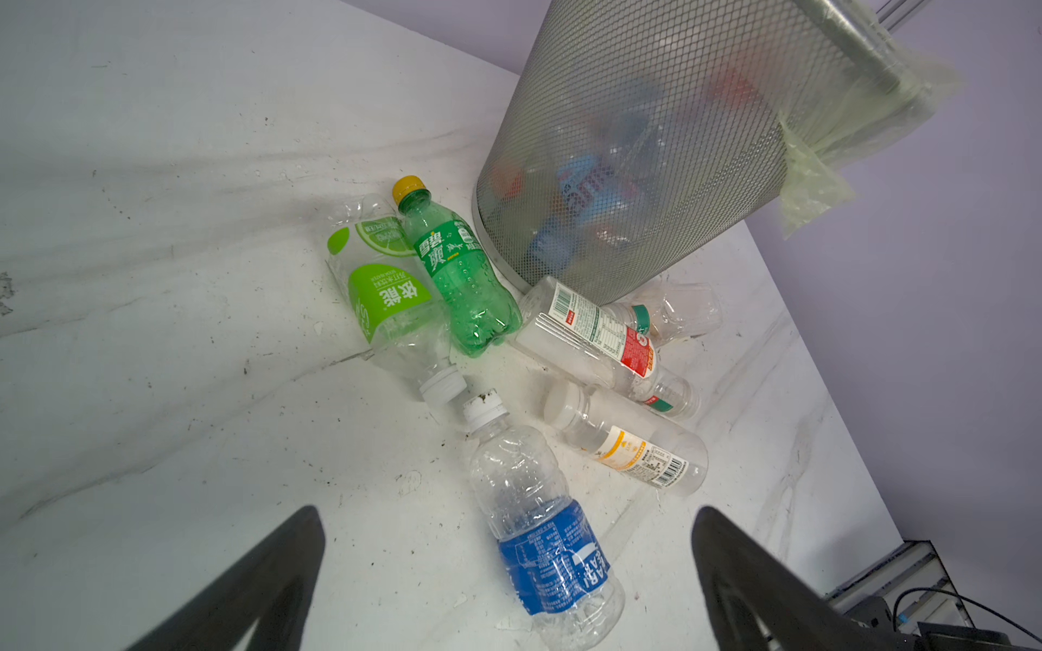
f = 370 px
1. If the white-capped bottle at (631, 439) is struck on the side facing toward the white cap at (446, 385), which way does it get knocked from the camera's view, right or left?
right
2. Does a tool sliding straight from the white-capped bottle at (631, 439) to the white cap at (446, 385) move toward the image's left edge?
yes
